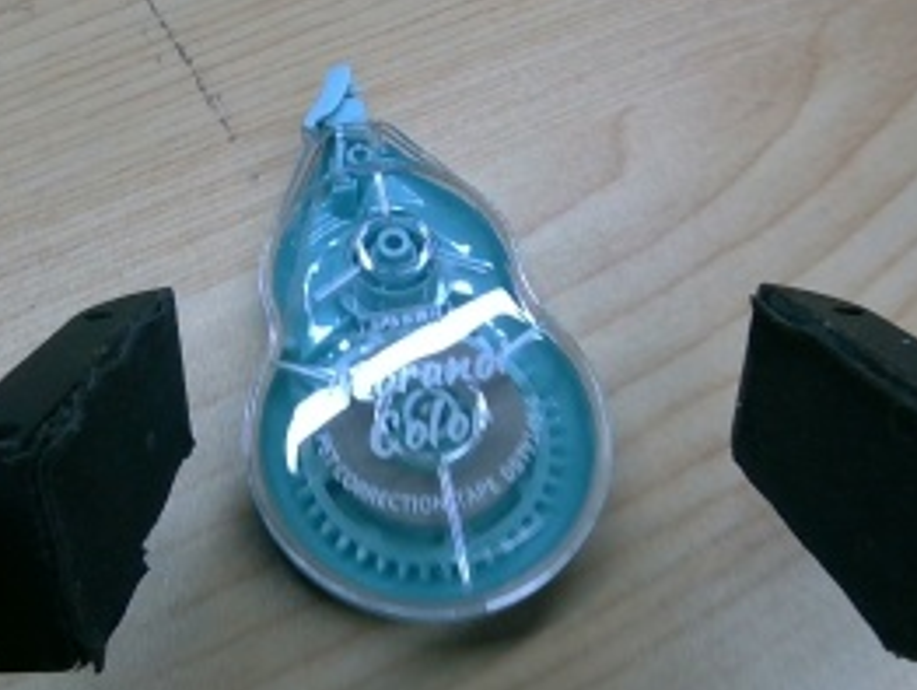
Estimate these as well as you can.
<question>Quick check: width of the teal correction tape dispenser?</question>
<answer>1.9 inches or so.</answer>
<question>How long is the teal correction tape dispenser from one end to the other?</question>
<answer>I make the teal correction tape dispenser about 2.8 inches.</answer>
<question>Tell me the distance from the camera to the teal correction tape dispenser.</question>
<answer>4.1 inches from the camera.</answer>
